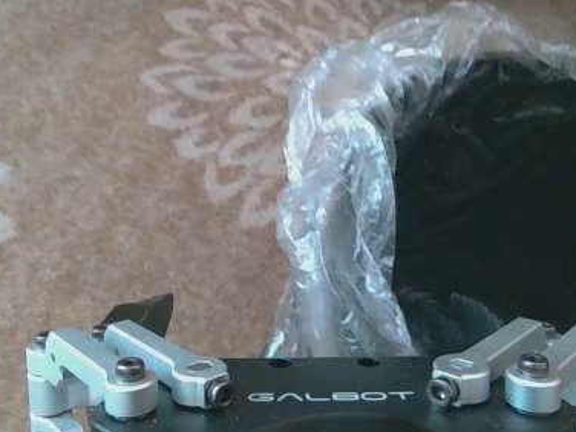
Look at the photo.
camera-to-point x=558, y=20 distance ... 76.1 centimeters
measured depth of point x=348, y=17 ... 69.7 centimeters
estimated depth of point x=276, y=132 ... 58.2 centimeters
point-to-point distance point x=276, y=132–point x=348, y=17 ... 20.8 centimeters
distance camera to point x=210, y=111 ... 58.1 centimeters
camera range to point x=52, y=14 ... 62.2 centimeters
depth at point x=85, y=28 ... 61.8 centimeters
